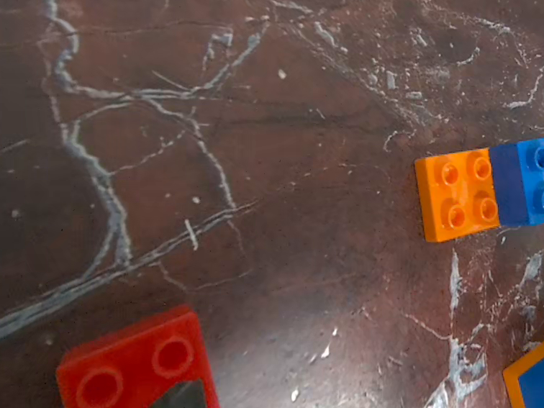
Please give distance of point (79, 18) from point (466, 135). Answer in mm. No need to be exact. 145
How much farther off is point (466, 135) than point (79, 18)? Answer in mm. No need to be exact. 32
What is the distance between point (267, 298) and point (408, 388), measured point to point? Answer in mm. No need to be exact. 65
Could you work out the distance between point (152, 50) and point (65, 200)? Answer in mm. No need to be exact. 48
Does point (267, 298) fall at a range of less than 290 mm from the camera? Write 1 for yes and 0 for no. 1
